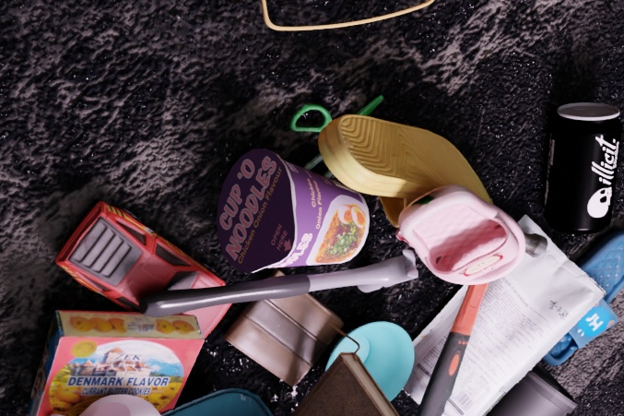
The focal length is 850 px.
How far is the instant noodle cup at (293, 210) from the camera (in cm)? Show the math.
Opposite edges: (217, 210), (369, 210)
Real size across the view ~ 15.5 cm
Apparent size = 369 - 217 = 152 px
Distance = focal length * real size / apparent size = 850 * 15.5 / 152 = 86.7 cm
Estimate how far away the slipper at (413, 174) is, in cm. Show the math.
Opposite edges: (319, 134), (490, 201)
Real size across the view ~ 19.5 cm
Apparent size = sqrt((490 - 319)**2 + (201 - 134)**2) = 184 px
Distance = focal length * real size / apparent size = 850 * 19.5 / 184 = 90.1 cm
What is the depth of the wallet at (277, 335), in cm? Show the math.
Opposite edges: (247, 305), (317, 360)
Real size across the view ~ 10.1 cm
Apparent size = sqrt((317 - 247)**2 + (360 - 305)**2) = 89 px
Distance = focal length * real size / apparent size = 850 * 10.1 / 89 = 96.5 cm
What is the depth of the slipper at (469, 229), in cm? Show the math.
Opposite edges: (422, 196), (502, 277)
Real size across the view ~ 12.2 cm
Apparent size = sqrt((502 - 422)**2 + (277 - 196)**2) = 114 px
Distance = focal length * real size / apparent size = 850 * 12.2 / 114 = 91.0 cm
